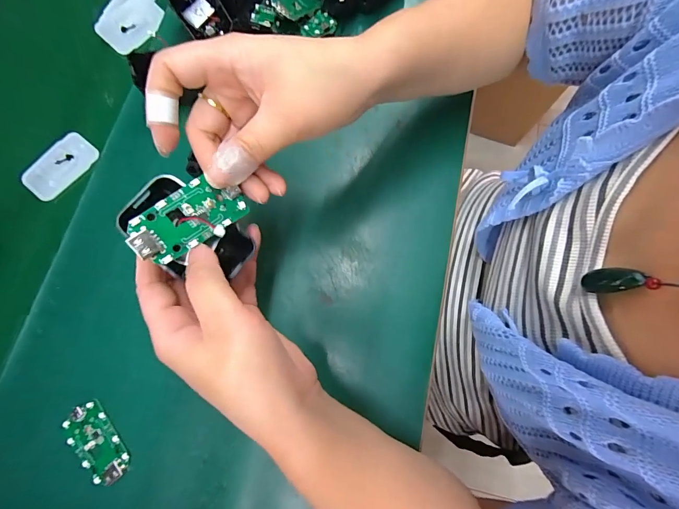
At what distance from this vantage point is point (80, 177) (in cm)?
32.9

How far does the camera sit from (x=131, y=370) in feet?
0.919

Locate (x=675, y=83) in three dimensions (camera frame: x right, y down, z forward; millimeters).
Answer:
(176, -90, 173)

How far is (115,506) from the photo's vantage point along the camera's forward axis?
0.251 meters

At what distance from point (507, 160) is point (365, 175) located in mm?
1046

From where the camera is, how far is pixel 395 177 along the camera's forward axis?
1.134 feet

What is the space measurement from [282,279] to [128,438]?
0.175 m

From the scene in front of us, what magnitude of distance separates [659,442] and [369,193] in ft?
0.905

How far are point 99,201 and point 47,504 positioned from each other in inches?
9.79

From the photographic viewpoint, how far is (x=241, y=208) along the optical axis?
0.648 feet

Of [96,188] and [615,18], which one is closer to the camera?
[615,18]

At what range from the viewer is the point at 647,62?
0.604 feet

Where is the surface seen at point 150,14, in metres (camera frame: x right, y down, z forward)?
(-0.211, -0.268, 0.370)

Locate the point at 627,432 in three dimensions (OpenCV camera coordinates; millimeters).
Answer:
(129, 80, 148)

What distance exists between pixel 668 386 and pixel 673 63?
0.542ft

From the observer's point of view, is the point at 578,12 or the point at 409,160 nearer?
the point at 578,12

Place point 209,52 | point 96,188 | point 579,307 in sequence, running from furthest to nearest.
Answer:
point 96,188
point 579,307
point 209,52

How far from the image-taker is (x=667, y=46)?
0.577 feet

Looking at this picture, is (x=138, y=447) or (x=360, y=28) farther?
(x=360, y=28)

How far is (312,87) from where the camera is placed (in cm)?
16.7

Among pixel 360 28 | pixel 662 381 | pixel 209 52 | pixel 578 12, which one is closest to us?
pixel 662 381

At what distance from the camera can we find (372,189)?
0.350m
